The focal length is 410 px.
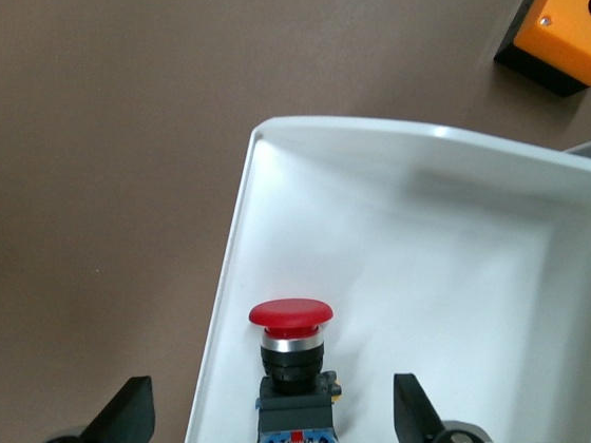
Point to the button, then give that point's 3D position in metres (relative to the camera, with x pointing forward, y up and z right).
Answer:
(292,385), at (0.178, -0.073, -0.001)

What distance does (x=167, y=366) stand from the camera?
1.159 feet

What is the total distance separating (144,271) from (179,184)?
0.270 ft

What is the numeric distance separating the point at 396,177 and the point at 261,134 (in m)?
0.071

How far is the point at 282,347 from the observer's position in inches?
6.92

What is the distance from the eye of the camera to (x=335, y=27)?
14.29 inches

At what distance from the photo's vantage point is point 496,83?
0.365 meters

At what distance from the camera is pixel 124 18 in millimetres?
358

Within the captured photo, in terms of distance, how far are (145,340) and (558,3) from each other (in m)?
0.425

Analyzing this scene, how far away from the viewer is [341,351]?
0.671ft

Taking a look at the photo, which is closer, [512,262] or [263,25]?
[512,262]

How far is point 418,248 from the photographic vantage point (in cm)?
20.8

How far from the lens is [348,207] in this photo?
20.7 cm

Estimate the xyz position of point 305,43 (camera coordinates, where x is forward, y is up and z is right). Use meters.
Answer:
(0.362, 0.156, 0.009)

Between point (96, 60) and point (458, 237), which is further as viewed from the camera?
point (96, 60)

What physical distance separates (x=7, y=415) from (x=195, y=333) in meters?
0.177

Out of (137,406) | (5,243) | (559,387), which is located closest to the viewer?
(137,406)

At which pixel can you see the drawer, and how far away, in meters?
[402, 244], 0.208 meters

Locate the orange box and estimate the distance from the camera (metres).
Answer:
[578, 31], 0.304 metres

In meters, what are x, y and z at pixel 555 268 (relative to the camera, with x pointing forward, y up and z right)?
(0.203, -0.024, 0.132)
